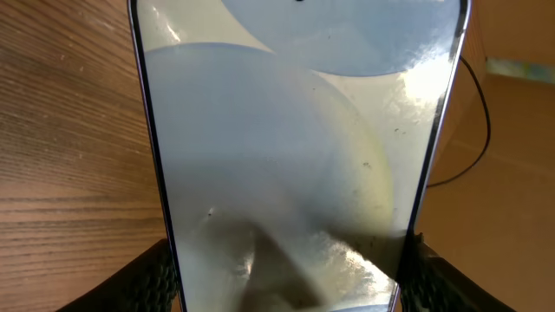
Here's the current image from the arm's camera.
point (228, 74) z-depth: 7 cm.
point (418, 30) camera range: 6 cm.
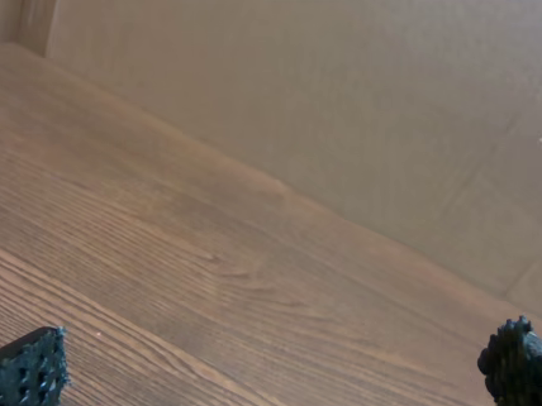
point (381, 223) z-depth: 63 cm.
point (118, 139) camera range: 53 cm.
